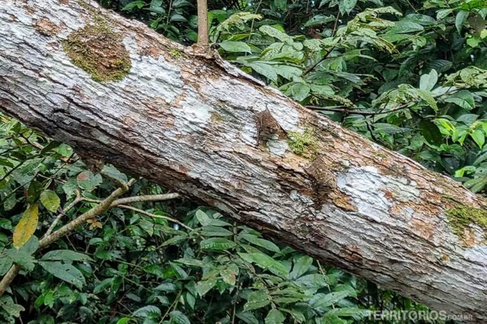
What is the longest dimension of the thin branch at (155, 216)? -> 0.15 m
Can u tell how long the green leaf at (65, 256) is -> 0.08 m
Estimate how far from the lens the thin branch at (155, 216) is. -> 1.40 m
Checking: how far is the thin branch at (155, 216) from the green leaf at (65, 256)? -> 0.23 m
